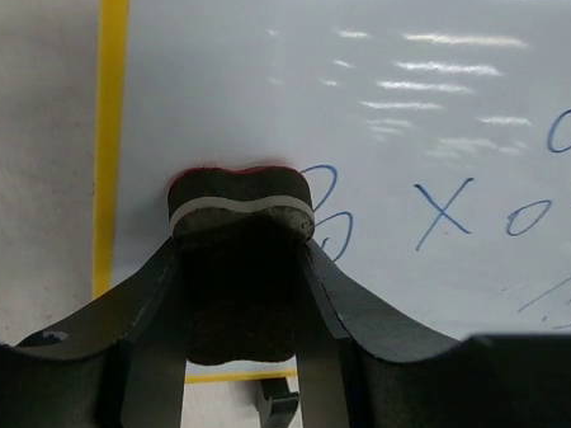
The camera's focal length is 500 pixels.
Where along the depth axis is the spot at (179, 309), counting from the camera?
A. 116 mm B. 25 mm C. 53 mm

A

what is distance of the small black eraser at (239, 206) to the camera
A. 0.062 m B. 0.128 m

B

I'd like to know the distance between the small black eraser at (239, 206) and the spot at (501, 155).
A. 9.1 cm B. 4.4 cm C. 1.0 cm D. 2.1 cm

A

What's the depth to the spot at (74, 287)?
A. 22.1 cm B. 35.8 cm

A

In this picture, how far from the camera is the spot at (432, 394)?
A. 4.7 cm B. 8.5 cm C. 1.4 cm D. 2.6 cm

A

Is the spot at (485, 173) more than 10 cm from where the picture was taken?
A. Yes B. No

A

